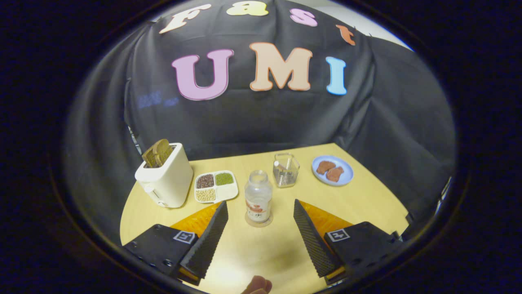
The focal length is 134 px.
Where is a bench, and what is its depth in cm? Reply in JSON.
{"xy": [367, 200], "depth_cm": 37.5}
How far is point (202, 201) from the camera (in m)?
0.374
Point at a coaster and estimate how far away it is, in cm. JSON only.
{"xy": [258, 224], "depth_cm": 32.6}
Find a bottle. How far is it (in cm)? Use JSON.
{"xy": [258, 202], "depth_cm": 26.2}
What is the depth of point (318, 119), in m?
0.771
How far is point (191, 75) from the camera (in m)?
0.461
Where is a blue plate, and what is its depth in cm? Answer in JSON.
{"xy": [346, 170], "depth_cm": 52.4}
